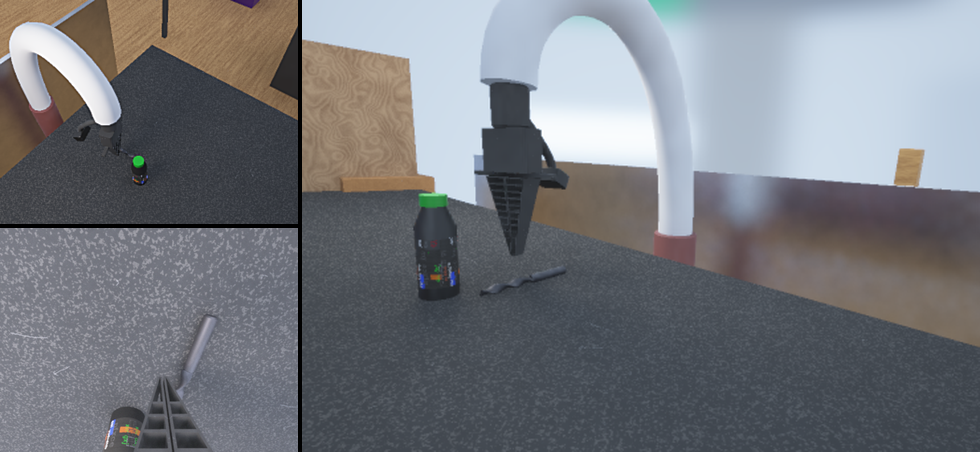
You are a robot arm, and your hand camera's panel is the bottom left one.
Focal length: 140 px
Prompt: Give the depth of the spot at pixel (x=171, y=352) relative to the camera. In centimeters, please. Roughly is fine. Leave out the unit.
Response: 15

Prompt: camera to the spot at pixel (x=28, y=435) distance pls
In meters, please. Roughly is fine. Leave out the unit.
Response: 0.21

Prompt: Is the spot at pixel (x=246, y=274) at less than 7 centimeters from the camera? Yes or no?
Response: no

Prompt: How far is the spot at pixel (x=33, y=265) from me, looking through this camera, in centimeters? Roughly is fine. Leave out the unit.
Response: 11

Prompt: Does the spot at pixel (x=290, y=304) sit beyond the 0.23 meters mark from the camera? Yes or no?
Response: no

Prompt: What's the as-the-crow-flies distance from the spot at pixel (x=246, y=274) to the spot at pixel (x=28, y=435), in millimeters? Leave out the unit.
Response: 332

